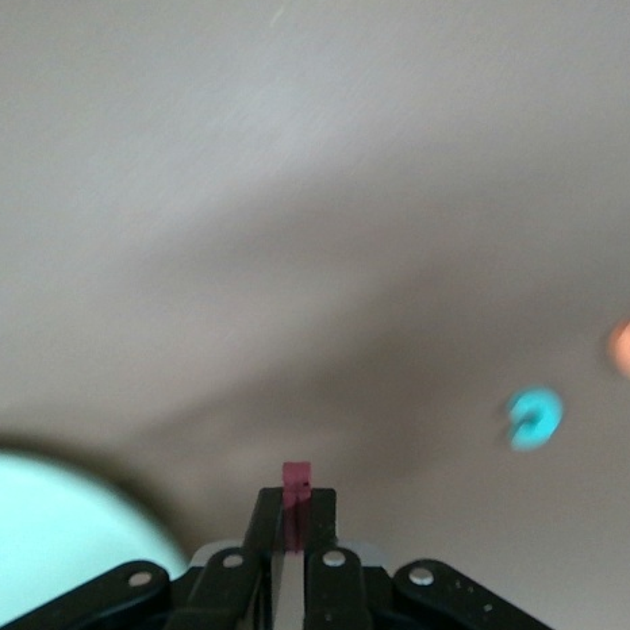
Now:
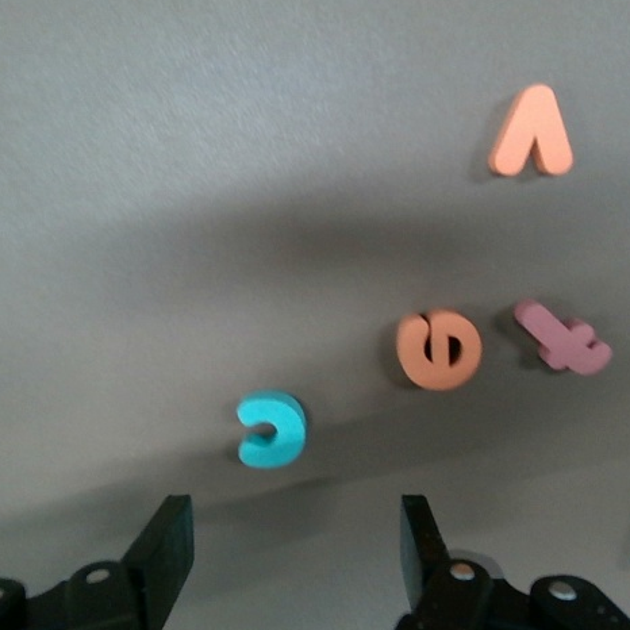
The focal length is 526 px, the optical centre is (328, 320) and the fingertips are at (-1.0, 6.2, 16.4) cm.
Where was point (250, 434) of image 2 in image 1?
[516, 420]
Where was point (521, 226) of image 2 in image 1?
out of view
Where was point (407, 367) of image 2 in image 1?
[627, 358]
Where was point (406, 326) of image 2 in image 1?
[622, 330]
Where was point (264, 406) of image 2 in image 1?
[529, 397]
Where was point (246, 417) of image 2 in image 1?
[519, 408]
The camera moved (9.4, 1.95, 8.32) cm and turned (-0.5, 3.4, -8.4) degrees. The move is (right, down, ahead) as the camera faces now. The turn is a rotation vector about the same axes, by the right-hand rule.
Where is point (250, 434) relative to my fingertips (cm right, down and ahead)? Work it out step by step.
Match in image 1: (516, 420)
Lens distortion: small
Without the rotation = (516, 420) rotated by (0.5, -3.4, 8.4) degrees = (465, 437)
Shift in x = 465 - 250 = 215 px
Pixels from centre = 465 - 328 = 137 px
Depth = (focal length * move right - pixels from centre * move ahead) / shift = (526 * 9.4 - 137 * 8.32) / 215 = (4944.4 - 1139.84) / 215 = 3804.56 / 215 = 17.7 cm
Right of the camera = (x - centre x) * depth / focal length = (250 - 328) * 17.7 / 526 = -2.6 cm
Down from the camera = (y - centre y) * depth / focal length = (434 - 320) * 17.7 / 526 = 3.8 cm
Offset = (right, down, depth) - fingertips = (-2.6, 3.8, 17.7) - (-1.0, 6.2, 16.4) = (-1.6, -2.4, 1.3) cm
Between the fingers? no
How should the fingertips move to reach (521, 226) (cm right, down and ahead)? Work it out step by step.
Match in image 1: out of view, so can't triangulate
Depth by eye ≈ 16.1 cm
Right of the camera = (x - centre x) * depth / focal length = (521 - 328) * 16.1 / 526 = 5.9 cm
Down from the camera = (y - centre y) * depth / focal length = (226 - 320) * 16.1 / 526 = -2.9 cm
Offset = (right, down, depth) - fingertips = (5.9, -2.9, 16.1) - (-1.0, 6.2, 16.4) = (6.9, -9.1, -0.3) cm
Between the fingers? no
